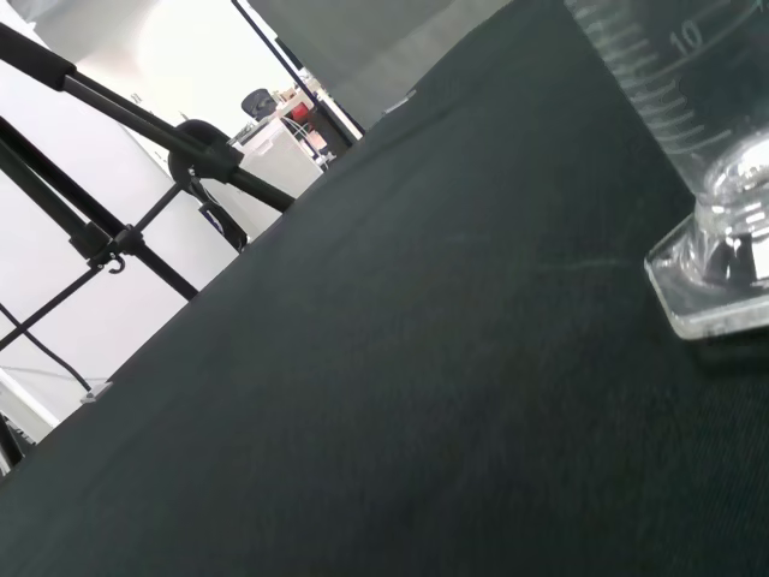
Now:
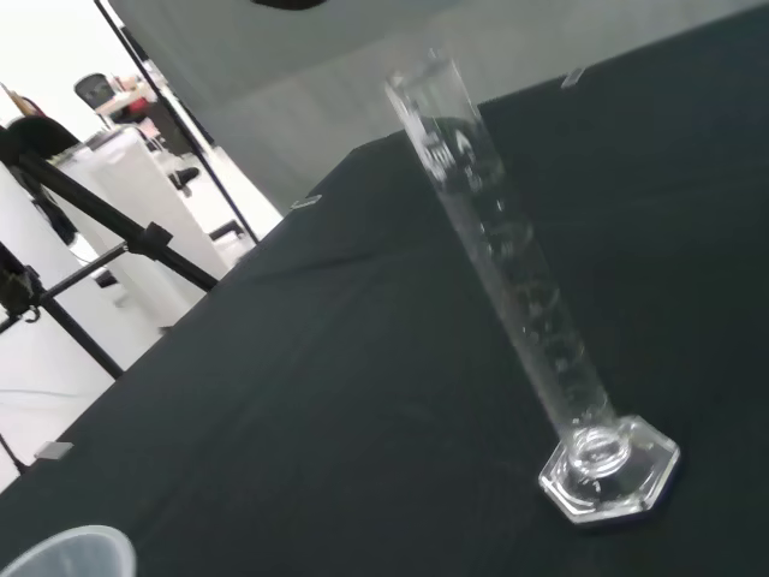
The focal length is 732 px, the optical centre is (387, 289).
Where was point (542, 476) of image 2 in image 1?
[650, 259]
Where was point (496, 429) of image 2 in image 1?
[579, 226]
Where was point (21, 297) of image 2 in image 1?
[98, 244]
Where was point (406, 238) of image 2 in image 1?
[494, 79]
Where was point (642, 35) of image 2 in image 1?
out of view
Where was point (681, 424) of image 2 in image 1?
out of view
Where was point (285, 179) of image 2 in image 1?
hidden
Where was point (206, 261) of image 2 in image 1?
hidden
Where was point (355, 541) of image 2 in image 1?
[334, 432]
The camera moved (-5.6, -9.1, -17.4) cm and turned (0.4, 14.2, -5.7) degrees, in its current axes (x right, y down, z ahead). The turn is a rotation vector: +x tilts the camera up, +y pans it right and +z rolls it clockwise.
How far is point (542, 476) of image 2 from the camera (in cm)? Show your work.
Match in image 1: (650, 259)
Lens distortion: small
Corrected for the turn = (650, 259) rotated by (-0.4, -14.2, 5.7) degrees = (460, 282)
Disparity in y = 282 - 476 = -194 px
Pixels from centre = 282 - 289 = -7 px
Depth = (focal length · move down - pixels from centre · move ahead) / disparity = (732 · (-9.1) - (-7) · (-17.4)) / (-194) = (-6661.2 - 121.8) / (-194) = -6783 / (-194) = 35.0 cm
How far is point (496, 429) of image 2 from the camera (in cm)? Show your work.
Match in image 1: (579, 226)
Lens distortion: small
Corrected for the turn = (579, 226) rotated by (-0.4, -14.2, 5.7) degrees = (398, 243)
Disparity in y = 243 - 429 = -186 px
Pixels from centre = 243 - 289 = -46 px
Depth = (focal length · move down - pixels from centre · move ahead) / disparity = (732 · (-9.1) - (-46) · (-17.4)) / (-186) = (-6661.2 - 800.4) / (-186) = -7461.6 / (-186) = 40.1 cm
